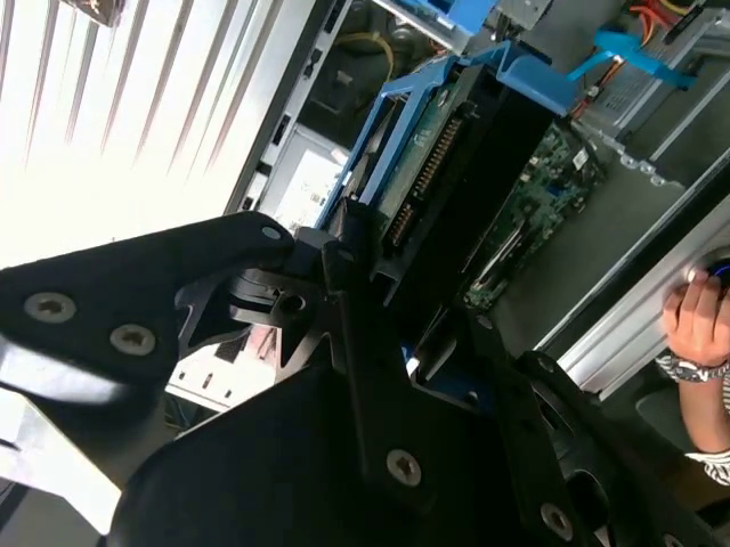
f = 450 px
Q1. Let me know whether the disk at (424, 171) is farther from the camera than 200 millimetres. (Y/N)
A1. N.

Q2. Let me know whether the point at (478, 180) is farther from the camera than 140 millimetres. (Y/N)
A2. N.

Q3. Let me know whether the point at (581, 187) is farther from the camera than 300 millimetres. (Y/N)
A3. Y.

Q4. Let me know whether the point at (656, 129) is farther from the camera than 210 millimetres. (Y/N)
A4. Y.

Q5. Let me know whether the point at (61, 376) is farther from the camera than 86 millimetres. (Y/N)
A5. N.

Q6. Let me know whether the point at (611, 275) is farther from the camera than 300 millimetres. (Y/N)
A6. Y.

